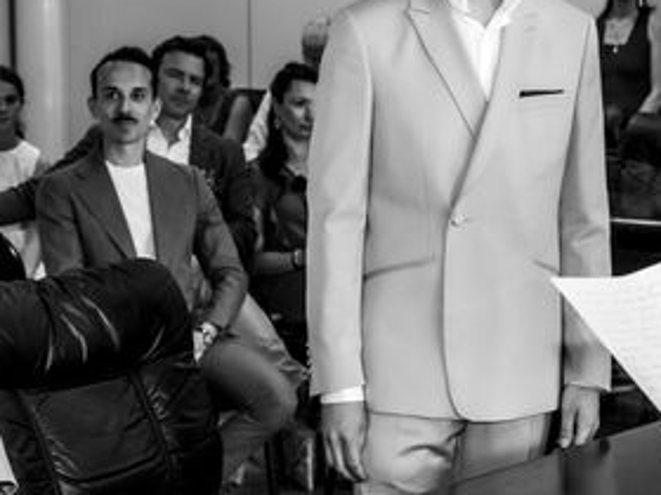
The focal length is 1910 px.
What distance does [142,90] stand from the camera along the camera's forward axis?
5.27 meters

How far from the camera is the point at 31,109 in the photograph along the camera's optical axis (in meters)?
11.9

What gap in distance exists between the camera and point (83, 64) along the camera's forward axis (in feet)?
39.5

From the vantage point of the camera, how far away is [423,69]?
3.03m

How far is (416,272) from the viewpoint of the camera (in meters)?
3.05

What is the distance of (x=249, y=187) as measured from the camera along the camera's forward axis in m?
6.31

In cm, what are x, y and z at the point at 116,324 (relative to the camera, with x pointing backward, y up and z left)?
(-317, -12, 35)

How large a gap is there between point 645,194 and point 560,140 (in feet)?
12.7

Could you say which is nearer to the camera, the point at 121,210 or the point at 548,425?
the point at 548,425

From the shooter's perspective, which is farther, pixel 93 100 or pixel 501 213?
pixel 93 100

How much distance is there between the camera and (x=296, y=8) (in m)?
11.0

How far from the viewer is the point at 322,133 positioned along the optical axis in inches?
120

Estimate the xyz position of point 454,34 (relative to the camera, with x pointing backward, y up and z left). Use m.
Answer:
(-3.05, 0.34, -0.20)

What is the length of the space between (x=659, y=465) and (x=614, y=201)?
162 inches

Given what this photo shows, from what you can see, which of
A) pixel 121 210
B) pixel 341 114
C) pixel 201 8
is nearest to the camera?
pixel 341 114

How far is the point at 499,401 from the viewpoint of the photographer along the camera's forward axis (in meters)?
3.05

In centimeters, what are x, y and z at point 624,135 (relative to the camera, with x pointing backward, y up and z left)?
(-711, 42, -111)

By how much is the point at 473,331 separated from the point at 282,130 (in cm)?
339

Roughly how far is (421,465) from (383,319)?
0.80ft

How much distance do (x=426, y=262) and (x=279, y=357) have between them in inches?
92.1

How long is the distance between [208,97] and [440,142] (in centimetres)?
577

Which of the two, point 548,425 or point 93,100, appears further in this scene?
point 93,100

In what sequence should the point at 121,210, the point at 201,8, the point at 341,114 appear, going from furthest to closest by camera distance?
the point at 201,8 > the point at 121,210 > the point at 341,114
